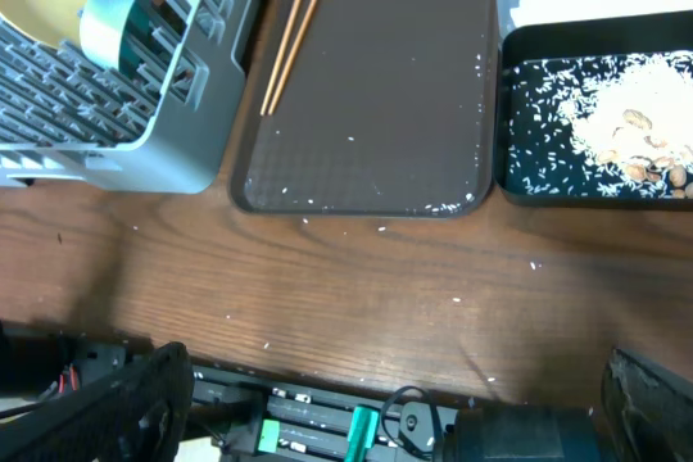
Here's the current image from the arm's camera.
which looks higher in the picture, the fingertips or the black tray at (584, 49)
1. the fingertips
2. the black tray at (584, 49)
2
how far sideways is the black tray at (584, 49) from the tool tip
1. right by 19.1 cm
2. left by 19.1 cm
1
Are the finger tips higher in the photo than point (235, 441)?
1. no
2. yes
2
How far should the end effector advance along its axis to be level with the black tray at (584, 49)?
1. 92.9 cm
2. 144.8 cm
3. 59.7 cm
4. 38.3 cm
4
